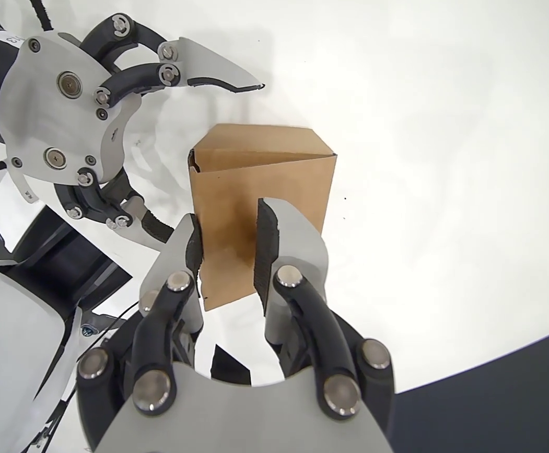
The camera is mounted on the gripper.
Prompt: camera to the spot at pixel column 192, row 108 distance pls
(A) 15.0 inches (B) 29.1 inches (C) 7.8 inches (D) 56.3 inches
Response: (C) 7.8 inches

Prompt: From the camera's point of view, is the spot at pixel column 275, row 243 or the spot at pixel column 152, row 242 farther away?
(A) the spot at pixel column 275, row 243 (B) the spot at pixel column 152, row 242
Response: (B) the spot at pixel column 152, row 242

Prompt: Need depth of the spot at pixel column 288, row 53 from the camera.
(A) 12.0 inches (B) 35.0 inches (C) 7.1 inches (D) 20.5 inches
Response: (C) 7.1 inches

